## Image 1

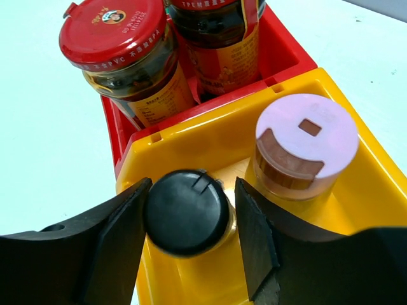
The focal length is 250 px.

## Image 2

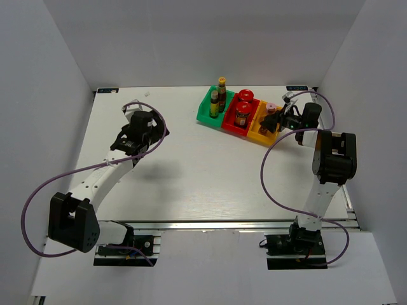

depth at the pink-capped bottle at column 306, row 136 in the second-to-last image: 0.115 meters
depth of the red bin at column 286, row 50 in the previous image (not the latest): 0.186 meters
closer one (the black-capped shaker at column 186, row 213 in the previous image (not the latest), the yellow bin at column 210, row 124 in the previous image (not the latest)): The black-capped shaker
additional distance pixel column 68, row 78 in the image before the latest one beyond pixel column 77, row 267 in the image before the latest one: 0.277 meters
